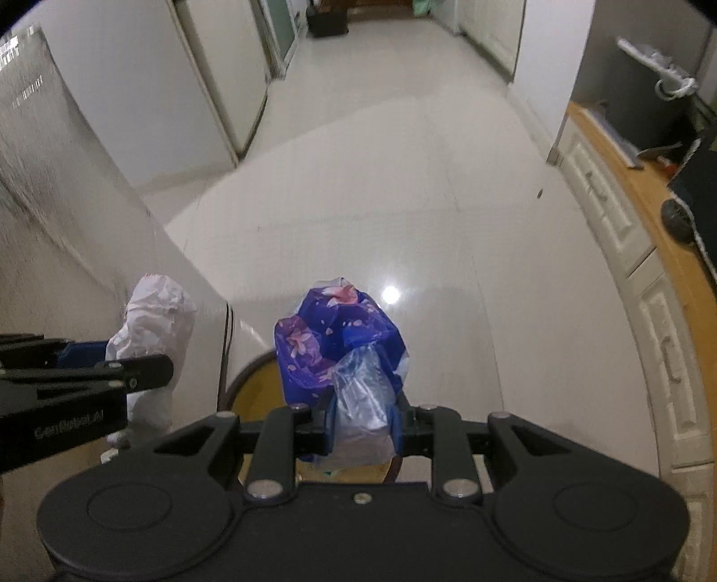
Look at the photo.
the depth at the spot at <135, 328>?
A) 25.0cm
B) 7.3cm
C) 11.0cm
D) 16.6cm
D)
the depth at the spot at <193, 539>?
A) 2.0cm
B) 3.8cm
B)
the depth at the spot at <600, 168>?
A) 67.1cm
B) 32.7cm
A)
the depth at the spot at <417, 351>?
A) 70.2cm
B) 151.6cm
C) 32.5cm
A)
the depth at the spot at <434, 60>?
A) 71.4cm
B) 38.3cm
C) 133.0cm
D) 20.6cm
C)
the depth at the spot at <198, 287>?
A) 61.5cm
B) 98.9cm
A)
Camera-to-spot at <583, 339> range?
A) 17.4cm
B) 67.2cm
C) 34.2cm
B)
